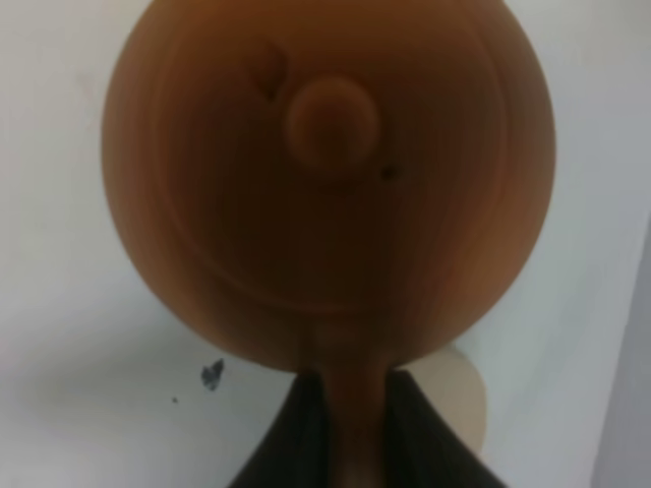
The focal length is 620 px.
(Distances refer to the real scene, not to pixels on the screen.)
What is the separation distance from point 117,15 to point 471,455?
139 millimetres

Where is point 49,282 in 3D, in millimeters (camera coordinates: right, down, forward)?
(-77, 10, 173)

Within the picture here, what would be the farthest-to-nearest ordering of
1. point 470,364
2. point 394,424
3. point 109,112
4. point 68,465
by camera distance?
point 470,364, point 68,465, point 109,112, point 394,424

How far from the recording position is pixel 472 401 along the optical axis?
29.4cm

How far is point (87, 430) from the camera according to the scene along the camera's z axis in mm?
193

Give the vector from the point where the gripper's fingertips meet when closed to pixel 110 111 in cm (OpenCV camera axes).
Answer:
(-6.0, -6.5, 4.5)

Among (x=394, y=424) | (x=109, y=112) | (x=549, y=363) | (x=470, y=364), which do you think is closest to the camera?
(x=394, y=424)

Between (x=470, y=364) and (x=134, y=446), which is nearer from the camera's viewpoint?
(x=134, y=446)

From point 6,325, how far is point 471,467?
0.449 feet

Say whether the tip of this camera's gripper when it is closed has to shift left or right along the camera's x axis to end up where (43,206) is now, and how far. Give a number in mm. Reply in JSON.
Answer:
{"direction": "left", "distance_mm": 78}

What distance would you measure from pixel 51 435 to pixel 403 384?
12.8 cm

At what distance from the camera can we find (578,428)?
1.282 ft

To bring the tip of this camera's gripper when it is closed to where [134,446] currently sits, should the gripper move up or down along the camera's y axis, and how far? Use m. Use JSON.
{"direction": "down", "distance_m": 0.036}

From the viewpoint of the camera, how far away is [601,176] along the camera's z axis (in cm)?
31.7

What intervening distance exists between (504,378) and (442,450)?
0.250m

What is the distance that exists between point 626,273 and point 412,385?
0.304 m

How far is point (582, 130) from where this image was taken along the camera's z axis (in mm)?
296

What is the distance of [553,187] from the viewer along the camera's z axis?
29.7 centimetres

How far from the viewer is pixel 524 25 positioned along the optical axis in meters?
0.252

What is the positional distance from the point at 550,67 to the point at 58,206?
206mm

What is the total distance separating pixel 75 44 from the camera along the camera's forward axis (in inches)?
6.26

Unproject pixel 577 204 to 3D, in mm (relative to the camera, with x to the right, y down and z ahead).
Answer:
(125, -20, 312)

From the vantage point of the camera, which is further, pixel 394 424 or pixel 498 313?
pixel 498 313

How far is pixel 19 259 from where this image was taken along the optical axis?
0.166 metres

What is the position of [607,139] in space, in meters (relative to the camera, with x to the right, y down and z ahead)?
(0.139, -0.052, 0.311)

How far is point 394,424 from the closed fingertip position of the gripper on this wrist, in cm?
2.5

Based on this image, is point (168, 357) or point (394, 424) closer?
point (394, 424)
